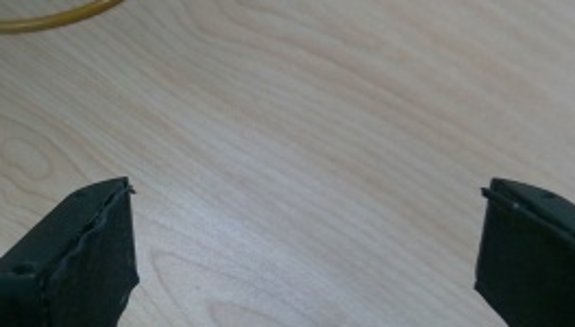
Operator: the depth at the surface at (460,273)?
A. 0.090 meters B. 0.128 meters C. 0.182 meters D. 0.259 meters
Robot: C.
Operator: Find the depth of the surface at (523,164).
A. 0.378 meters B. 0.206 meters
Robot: B.
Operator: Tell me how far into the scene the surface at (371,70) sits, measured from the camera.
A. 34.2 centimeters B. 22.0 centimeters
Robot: B.
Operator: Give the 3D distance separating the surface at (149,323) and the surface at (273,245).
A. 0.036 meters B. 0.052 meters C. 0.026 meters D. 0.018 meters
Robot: B.
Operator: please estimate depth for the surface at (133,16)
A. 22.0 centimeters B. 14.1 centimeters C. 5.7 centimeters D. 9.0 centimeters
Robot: A.
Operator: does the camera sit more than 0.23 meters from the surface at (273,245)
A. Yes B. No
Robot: B.
